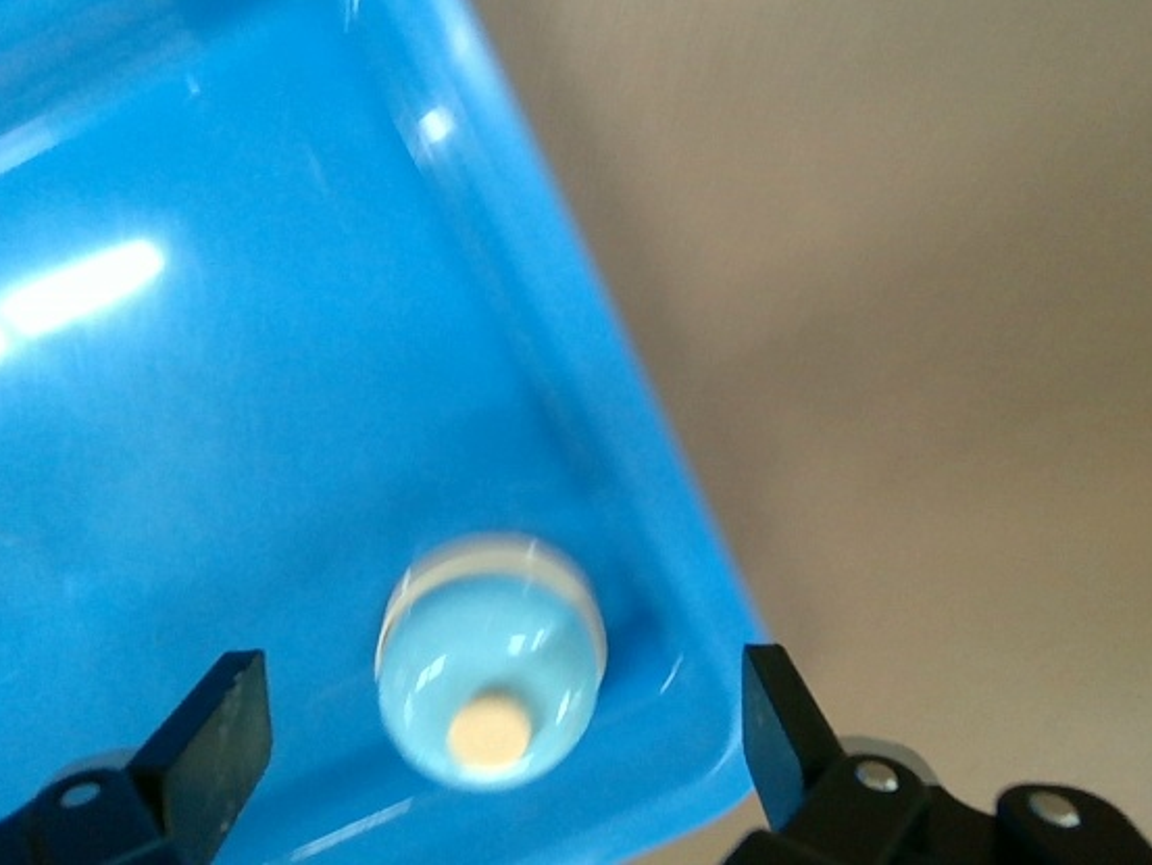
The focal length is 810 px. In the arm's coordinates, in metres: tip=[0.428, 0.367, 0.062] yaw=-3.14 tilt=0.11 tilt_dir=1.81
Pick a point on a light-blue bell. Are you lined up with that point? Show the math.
Light-blue bell: at (494, 657)
Going straight down, the gripper lands at: (510, 551)
Error right in the picture ≈ -0.004 m
Error up in the picture ≈ -0.017 m
Picture right, in the arm's axes = (cos(yaw), sin(yaw)) = (cos(-3.14), sin(-3.14)) = (-1.000, -0.002)
Picture up, in the arm's axes = (-sin(yaw), cos(yaw)) = (0.002, -1.000)
Move = error right * picture right + error up * picture up = -0.004 * (-1.000, -0.002) + (-0.017) * (0.002, -1.000) = (0.004, 0.017) m
Goal = tip + move = (0.428, 0.367) + (0.004, 0.017) = (0.432, 0.384) m
Distance to move = sqrt(0.004^2 + 0.017^2) = 0.017 m
Lined up (within 0.02 m)? 0.017 < 0.02, so yes
